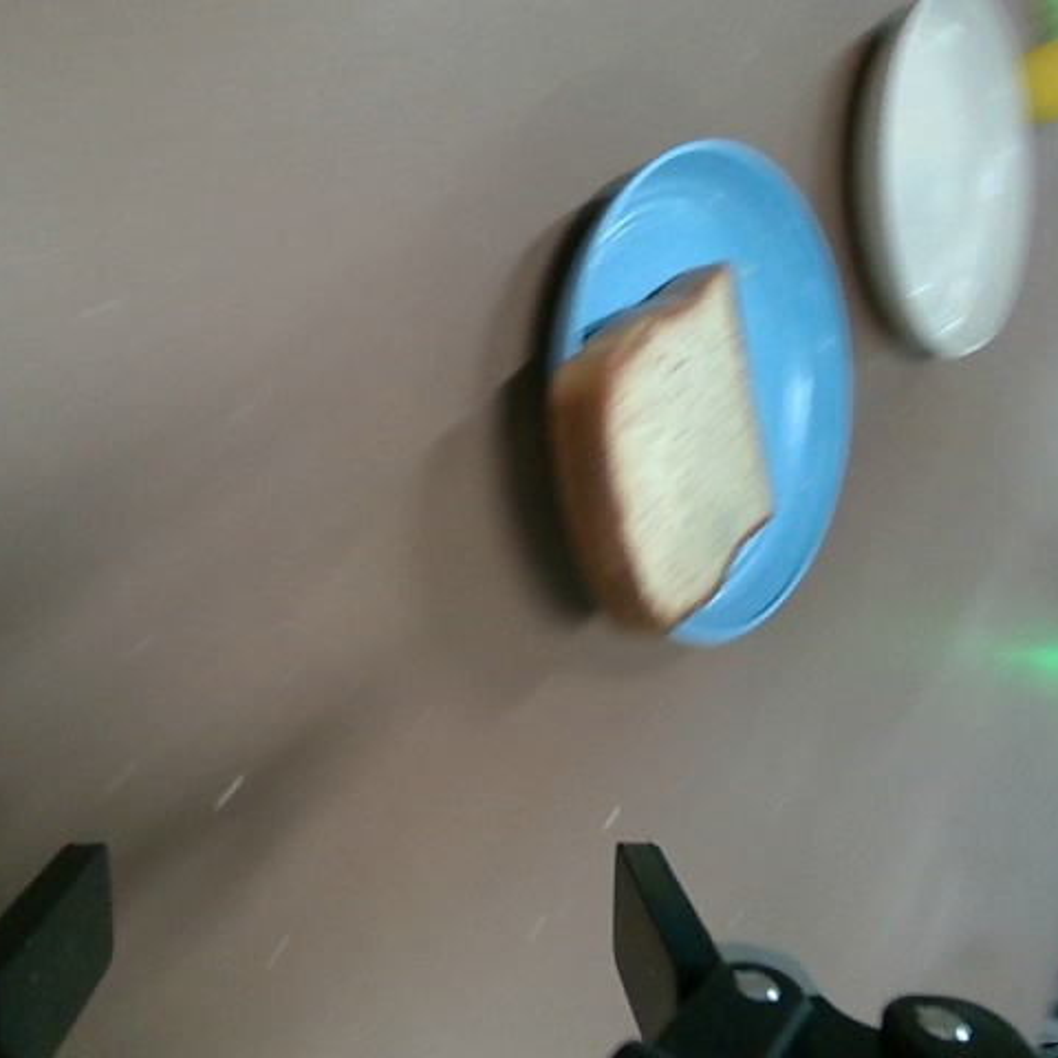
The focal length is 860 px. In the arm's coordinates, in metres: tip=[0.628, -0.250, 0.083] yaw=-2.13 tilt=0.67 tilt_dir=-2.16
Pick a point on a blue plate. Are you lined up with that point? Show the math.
Blue plate: pixel (713, 199)
Spot straight below the gripper: (186, 745)
Error right in the image: about 0.234 m
Error up in the image: about 0.178 m
Image right, in the arm's axes = (cos(yaw), sin(yaw)) = (cos(-2.13), sin(-2.13)) = (-0.531, -0.848)
Image up, in the arm's axes = (-sin(yaw), cos(yaw)) = (0.848, -0.531)
Move = error right * image right + error up * image up = 0.234 * (-0.531, -0.848) + 0.178 * (0.848, -0.531) = (0.027, -0.293) m
Goal = tip + move = (0.628, -0.250) + (0.027, -0.293) = (0.655, -0.543) m
Distance to move = sqrt(0.027^2 + (-0.293)^2) = 0.294 m
Lined up (within 0.02 m)? 0.294 >= 0.02, so no
